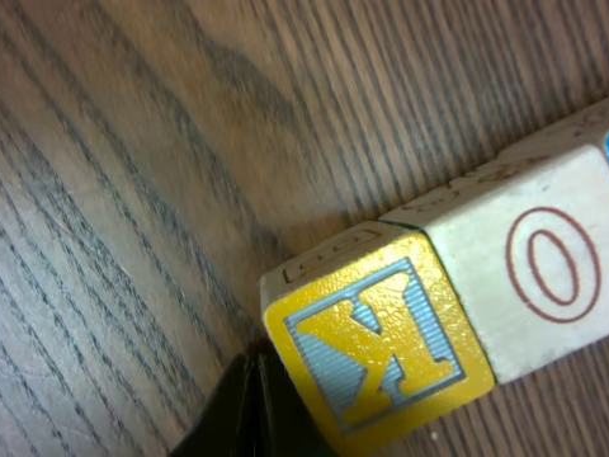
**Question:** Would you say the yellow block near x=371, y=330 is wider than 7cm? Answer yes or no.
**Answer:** No.

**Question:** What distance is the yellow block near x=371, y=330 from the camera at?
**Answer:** Around 7.3cm.

